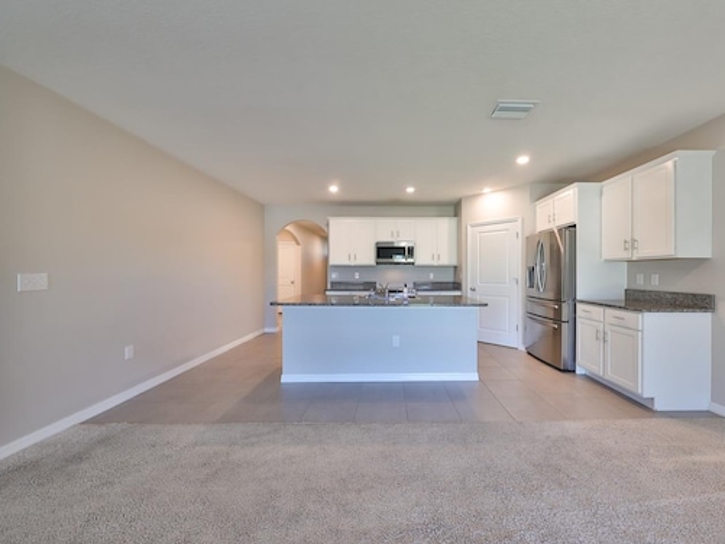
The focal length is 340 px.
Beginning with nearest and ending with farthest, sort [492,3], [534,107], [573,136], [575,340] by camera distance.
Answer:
[492,3]
[534,107]
[573,136]
[575,340]

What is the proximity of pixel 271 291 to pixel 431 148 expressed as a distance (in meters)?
4.48

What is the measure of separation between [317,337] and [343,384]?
1.87 ft

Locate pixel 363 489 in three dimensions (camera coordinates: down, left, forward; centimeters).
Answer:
(119, -2, 186)

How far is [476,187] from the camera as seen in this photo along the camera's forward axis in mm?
5082

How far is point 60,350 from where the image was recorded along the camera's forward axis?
2811mm

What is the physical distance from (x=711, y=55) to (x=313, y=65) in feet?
7.87

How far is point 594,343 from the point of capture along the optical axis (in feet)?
11.2

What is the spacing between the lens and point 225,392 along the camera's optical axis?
3536mm

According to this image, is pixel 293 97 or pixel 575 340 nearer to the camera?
pixel 293 97

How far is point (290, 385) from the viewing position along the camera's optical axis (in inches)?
146

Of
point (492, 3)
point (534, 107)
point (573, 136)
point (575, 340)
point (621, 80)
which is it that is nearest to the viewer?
point (492, 3)

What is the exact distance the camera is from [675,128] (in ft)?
9.33

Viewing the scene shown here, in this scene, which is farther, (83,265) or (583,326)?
(583,326)

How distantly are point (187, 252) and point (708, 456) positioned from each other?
5.15 metres

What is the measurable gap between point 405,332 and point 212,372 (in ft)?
7.77

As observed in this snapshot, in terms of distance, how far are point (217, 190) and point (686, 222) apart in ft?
17.9

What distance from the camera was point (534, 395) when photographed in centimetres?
313

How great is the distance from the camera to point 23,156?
259cm

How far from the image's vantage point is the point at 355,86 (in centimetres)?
241

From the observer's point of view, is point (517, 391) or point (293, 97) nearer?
point (293, 97)

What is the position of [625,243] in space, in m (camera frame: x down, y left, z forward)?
(-0.29, -2.75, 3.31)

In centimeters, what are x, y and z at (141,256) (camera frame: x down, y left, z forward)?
(-14, 215, 364)
